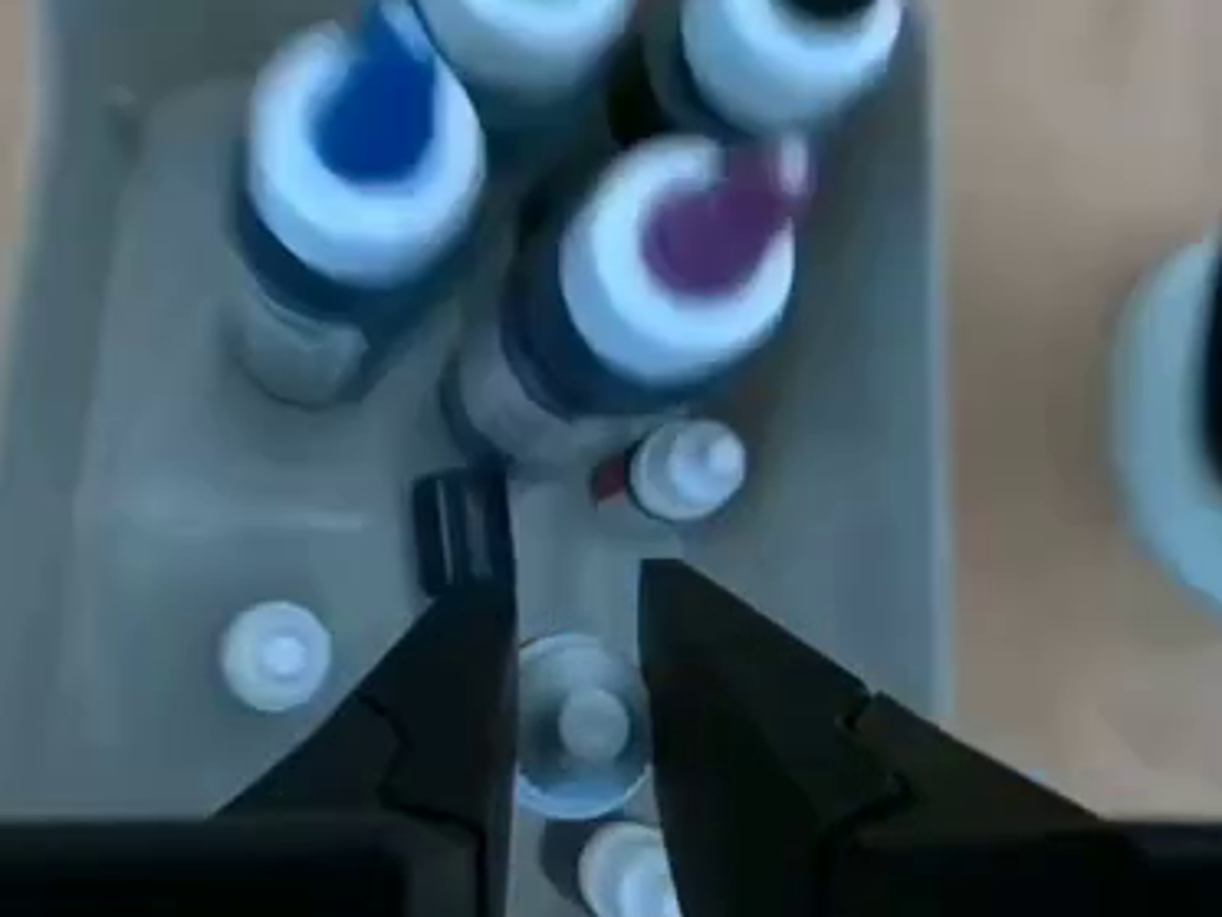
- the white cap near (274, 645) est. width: 0.02 m.
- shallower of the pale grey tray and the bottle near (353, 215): The bottle.
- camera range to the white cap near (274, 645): 0.19 m.
